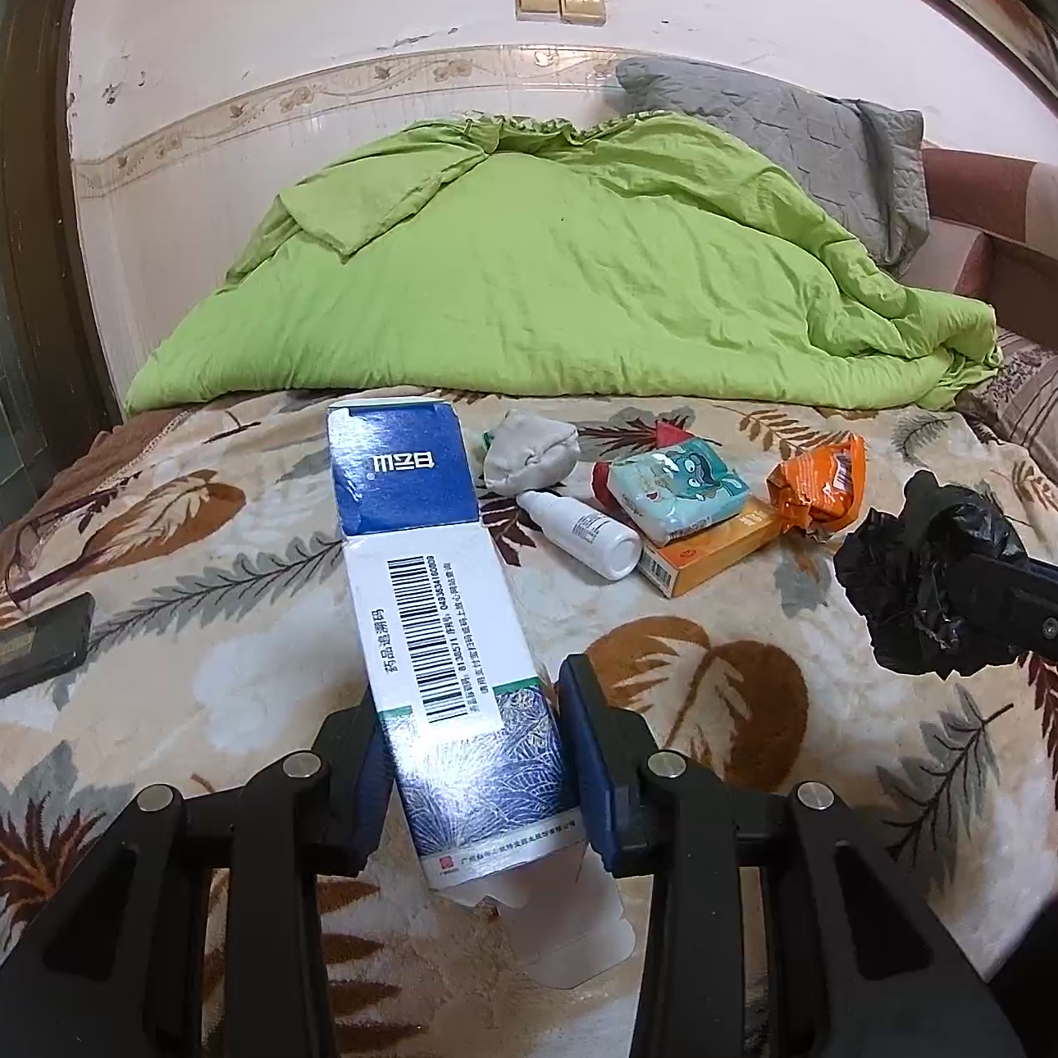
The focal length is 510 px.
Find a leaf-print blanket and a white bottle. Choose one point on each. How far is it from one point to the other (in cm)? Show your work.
Leaf-print blanket: pixel (184, 615), depth ≈ 25.3 cm
White bottle: pixel (583, 532), depth ≈ 26.6 cm
Gap across the image ≈ 23.2 cm
Depth gap = 26.6 − 25.3 = 1.3 cm
Total distance = √(gap across the image² + depth gap²) = √(23.2² + 1.3²) = 23.2 cm
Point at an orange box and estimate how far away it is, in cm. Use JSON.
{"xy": [714, 553], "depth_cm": 25.3}
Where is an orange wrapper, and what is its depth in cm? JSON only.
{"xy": [820, 484], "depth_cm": 25.2}
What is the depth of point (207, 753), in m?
0.176
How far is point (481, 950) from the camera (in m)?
0.116
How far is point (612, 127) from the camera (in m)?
0.621
